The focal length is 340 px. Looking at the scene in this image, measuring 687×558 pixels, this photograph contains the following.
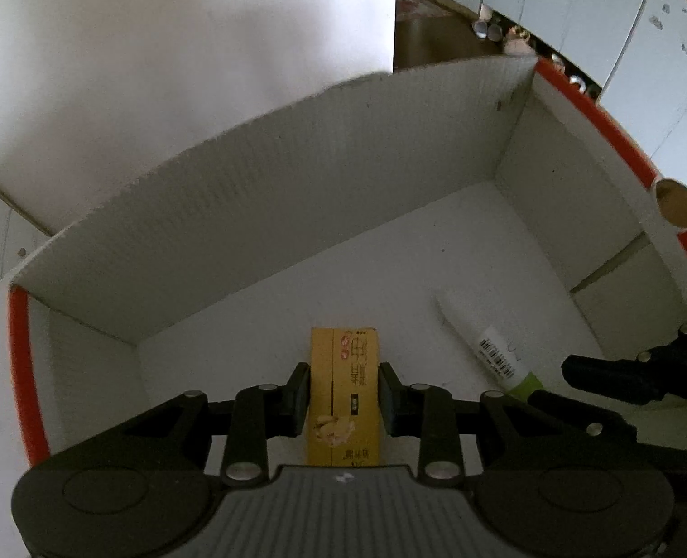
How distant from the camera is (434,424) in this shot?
0.078 metres

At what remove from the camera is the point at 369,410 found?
0.143 meters

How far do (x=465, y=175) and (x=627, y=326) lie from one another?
0.466 ft

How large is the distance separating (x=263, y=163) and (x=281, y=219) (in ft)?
0.129

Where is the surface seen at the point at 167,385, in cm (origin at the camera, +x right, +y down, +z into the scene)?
(-10.7, 6.4, 17.9)

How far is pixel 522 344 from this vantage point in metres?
0.182

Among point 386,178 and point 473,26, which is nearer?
point 386,178

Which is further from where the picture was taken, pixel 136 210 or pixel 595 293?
pixel 595 293

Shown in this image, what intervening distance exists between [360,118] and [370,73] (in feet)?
3.530

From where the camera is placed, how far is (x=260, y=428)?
3.06 inches

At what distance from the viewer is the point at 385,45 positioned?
0.910 meters

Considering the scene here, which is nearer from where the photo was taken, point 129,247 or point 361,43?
point 129,247

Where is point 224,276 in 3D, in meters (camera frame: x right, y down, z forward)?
(-0.066, -0.001, 0.180)

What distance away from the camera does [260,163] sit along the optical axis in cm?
12.7

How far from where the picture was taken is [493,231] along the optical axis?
0.211 m

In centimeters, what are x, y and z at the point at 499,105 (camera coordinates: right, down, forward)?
(8.5, -9.6, 15.4)

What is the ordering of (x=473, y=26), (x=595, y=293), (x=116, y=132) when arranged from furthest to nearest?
(x=473, y=26)
(x=116, y=132)
(x=595, y=293)

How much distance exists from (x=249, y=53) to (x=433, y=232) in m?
0.859

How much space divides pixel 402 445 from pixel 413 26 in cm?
234.2

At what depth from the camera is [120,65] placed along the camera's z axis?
1.904ft

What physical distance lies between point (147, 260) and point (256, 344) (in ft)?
0.267

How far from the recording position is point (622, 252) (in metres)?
0.135

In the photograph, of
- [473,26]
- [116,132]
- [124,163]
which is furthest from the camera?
[473,26]
